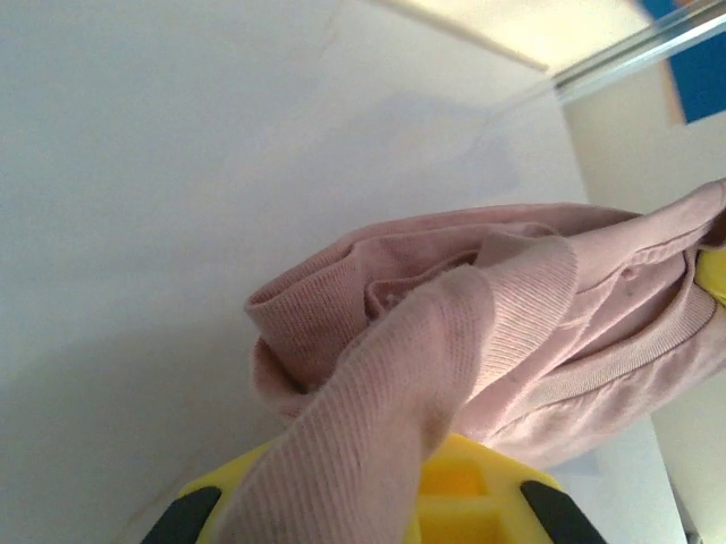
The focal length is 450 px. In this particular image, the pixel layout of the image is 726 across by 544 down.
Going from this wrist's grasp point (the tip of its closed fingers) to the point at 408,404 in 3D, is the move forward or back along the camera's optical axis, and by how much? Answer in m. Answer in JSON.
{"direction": "back", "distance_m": 0.025}

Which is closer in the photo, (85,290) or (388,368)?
(388,368)

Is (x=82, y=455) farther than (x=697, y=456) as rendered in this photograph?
No

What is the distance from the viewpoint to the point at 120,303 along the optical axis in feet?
0.59

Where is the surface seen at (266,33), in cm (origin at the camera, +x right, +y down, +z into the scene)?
(-5.9, -14.3, 26.7)

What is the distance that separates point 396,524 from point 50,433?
0.15 meters

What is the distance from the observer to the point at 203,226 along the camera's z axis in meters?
0.21

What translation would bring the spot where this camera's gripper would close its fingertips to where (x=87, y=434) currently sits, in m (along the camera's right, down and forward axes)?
(-0.104, 0.026, 0.070)

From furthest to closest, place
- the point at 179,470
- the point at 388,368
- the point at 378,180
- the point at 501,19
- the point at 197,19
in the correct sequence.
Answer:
the point at 501,19
the point at 378,180
the point at 197,19
the point at 179,470
the point at 388,368

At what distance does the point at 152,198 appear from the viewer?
0.20m

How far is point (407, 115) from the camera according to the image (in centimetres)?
35.7

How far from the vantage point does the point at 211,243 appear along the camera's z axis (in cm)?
21.5

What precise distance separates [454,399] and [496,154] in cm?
42.4

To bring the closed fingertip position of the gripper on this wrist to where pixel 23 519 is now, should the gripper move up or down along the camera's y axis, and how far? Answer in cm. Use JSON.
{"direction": "down", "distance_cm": 4.7}

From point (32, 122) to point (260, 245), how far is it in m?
0.11

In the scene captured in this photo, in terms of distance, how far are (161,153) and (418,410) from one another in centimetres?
18.6

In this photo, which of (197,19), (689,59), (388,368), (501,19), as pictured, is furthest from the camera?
(689,59)

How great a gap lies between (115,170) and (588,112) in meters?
0.71

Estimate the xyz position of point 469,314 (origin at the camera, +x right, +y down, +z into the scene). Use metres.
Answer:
(0.019, 0.008, 0.082)

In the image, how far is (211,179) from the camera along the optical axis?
0.728 feet

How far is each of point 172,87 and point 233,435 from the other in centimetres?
16.9

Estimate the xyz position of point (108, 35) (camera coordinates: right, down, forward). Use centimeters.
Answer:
(-11.5, -10.7, 19.9)

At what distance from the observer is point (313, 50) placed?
29.4cm

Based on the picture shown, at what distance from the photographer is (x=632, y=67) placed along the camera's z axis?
63.2 centimetres

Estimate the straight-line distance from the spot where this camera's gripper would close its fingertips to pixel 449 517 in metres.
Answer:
0.04

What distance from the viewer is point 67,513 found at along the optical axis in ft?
0.51

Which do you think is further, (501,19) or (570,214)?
(501,19)
